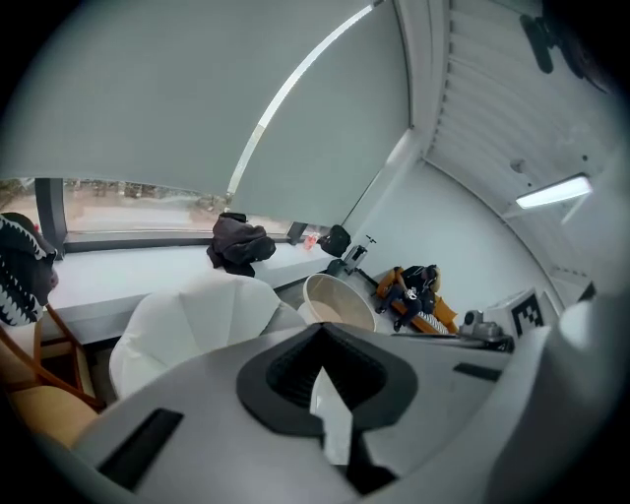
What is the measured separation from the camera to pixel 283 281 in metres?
1.288

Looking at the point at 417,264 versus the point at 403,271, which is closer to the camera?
the point at 403,271

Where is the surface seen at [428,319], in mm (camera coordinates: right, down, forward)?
(1871, 1150, 2035)

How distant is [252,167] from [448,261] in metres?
3.344

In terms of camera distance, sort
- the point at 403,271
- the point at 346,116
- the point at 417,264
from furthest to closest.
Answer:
the point at 417,264
the point at 403,271
the point at 346,116

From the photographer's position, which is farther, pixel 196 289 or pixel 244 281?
pixel 244 281

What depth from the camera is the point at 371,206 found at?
1.987 m

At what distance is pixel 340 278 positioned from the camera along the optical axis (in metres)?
2.522

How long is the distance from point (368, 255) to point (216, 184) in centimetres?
287.6

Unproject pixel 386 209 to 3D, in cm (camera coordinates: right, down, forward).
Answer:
(135.8, -83.5, 272.8)

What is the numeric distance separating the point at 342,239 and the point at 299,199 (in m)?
1.004

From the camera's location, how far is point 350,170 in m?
1.330

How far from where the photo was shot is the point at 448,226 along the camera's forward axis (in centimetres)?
225.8

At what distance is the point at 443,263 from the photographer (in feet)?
7.739

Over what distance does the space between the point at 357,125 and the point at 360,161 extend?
17.17 inches

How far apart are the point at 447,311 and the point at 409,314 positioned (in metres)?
1.083

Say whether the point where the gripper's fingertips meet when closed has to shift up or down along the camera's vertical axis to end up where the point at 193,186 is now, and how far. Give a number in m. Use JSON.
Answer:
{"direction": "up", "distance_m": 0.329}

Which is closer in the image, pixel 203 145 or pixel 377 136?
pixel 203 145

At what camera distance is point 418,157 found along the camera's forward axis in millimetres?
2145

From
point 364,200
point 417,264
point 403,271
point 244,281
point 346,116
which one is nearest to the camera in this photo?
point 244,281

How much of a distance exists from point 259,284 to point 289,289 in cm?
84.7

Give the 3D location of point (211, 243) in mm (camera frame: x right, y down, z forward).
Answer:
(-624, -45, 763)

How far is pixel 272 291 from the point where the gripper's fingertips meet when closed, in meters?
0.704

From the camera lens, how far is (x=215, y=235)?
73.6 cm

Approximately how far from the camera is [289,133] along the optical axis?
2.130 feet

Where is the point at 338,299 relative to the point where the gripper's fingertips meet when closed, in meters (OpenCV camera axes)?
(0.180, 0.392, 1.209)

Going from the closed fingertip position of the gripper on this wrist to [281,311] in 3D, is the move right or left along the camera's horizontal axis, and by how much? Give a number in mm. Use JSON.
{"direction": "left", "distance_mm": 200}
